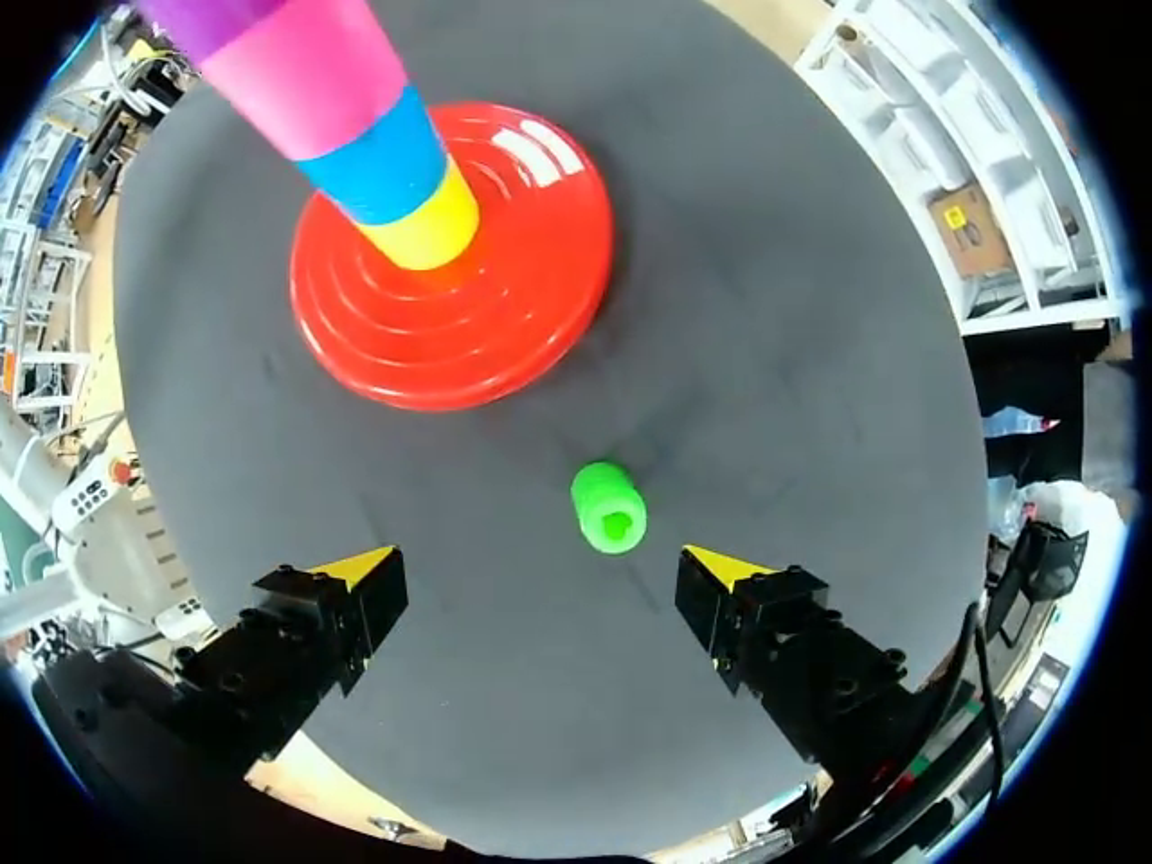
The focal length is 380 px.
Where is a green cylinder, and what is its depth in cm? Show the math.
Position in the image: (609, 504)
Opposite edges: (578, 516), (641, 498)
Span in the image = √((641 - 578)² + (516 - 498)²) = 66 px
Actual span ≈ 2.3 cm
Distance from the camera = focal length · actual span / span in the image = 380 · 2.3 / 66 = 13.2 cm
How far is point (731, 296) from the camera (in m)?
0.173
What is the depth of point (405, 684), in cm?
19.0
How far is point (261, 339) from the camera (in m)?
0.182
